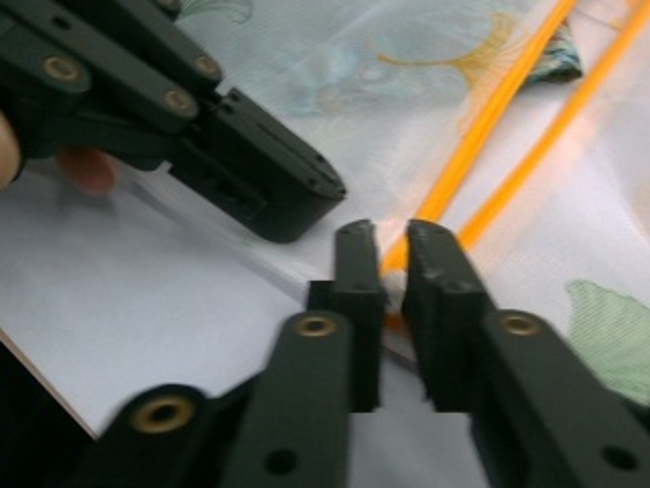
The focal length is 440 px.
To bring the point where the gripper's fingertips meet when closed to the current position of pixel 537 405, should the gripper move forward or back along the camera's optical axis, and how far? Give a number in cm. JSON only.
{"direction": "back", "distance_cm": 6.1}

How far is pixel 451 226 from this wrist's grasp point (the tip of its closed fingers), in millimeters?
23

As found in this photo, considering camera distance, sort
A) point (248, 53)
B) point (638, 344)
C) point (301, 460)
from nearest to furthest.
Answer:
point (301, 460) → point (638, 344) → point (248, 53)

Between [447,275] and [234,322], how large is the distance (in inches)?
2.54

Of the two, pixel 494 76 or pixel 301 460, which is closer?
pixel 301 460

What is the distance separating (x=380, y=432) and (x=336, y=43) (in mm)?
144

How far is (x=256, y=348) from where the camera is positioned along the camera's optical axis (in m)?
0.10

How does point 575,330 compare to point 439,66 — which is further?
point 439,66

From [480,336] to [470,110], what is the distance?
10.7cm

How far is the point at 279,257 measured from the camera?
12.8 centimetres

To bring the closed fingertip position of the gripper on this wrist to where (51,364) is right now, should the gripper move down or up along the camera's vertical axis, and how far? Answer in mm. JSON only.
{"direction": "down", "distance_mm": 25}

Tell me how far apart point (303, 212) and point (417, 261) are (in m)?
0.04

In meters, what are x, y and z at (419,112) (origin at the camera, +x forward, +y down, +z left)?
(0.154, -0.046, -0.034)

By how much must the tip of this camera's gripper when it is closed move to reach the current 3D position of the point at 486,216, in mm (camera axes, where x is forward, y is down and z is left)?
(12, -14, -27)

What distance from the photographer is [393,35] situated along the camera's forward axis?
17.2 centimetres

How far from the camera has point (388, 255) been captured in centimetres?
11.2

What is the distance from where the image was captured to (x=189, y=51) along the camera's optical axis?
11.7cm

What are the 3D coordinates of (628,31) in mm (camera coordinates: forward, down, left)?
(171, -88, -126)

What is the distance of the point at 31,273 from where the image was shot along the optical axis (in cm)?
13.5

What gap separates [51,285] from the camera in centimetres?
13.2

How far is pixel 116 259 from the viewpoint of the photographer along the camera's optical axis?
0.442 feet

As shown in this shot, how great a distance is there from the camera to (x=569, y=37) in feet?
0.55

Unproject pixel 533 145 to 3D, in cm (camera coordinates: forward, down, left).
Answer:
(14.3, -3.3, -7.0)

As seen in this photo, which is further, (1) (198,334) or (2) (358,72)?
(2) (358,72)

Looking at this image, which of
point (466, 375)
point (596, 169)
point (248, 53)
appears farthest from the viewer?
point (248, 53)

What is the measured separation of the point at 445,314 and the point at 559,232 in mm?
67

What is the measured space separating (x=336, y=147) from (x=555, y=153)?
0.241 ft
